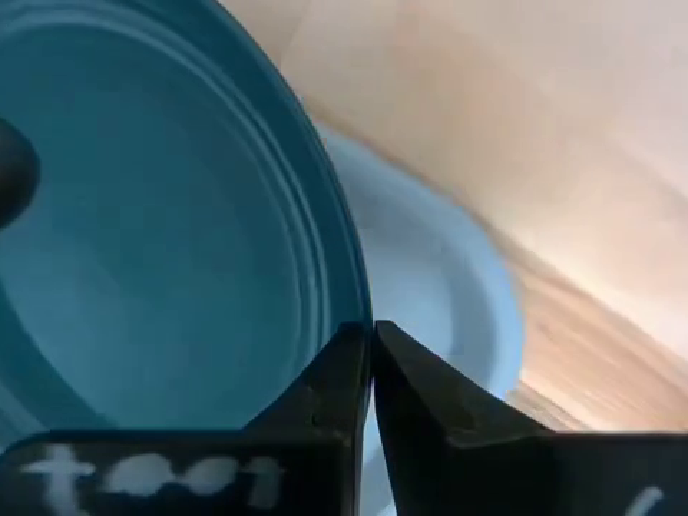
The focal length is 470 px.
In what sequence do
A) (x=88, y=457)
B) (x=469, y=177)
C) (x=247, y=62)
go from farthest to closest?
1. (x=469, y=177)
2. (x=247, y=62)
3. (x=88, y=457)

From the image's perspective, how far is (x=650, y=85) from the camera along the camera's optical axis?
5.71 inches

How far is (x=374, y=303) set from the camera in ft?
0.596

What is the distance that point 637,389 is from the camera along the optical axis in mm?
180

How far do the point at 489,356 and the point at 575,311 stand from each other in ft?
0.120

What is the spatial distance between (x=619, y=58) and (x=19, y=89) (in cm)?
18.0

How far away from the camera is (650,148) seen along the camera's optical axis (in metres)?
0.151

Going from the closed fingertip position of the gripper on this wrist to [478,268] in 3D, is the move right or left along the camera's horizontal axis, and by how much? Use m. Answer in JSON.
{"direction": "right", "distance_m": 0.040}

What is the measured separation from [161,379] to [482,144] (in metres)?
0.132

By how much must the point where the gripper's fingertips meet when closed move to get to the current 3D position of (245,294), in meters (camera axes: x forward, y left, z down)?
(0.027, 0.036, -0.009)

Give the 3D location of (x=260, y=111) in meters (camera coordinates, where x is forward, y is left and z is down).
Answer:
(0.122, 0.022, -0.039)

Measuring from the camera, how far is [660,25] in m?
0.139

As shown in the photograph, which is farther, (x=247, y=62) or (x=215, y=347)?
(x=215, y=347)

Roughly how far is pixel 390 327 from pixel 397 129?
0.085 metres

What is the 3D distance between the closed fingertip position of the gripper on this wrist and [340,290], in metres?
0.022

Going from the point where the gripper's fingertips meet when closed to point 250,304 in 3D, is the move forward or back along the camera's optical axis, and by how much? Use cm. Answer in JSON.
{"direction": "forward", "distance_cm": 2.7}

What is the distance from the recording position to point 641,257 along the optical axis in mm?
163

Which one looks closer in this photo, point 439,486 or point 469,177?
point 439,486

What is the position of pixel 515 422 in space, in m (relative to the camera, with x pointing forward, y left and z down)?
(0.062, -0.023, 0.022)

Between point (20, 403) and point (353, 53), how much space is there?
16.7 centimetres

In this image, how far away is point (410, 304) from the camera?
0.588 feet

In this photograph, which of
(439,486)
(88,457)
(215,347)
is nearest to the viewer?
(88,457)

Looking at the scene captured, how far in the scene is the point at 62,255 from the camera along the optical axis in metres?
0.143

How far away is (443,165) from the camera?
0.163 m

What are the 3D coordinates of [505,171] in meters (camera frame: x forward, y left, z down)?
(0.160, -0.055, -0.030)

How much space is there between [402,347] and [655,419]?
0.153 meters

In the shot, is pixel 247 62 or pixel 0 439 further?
pixel 0 439
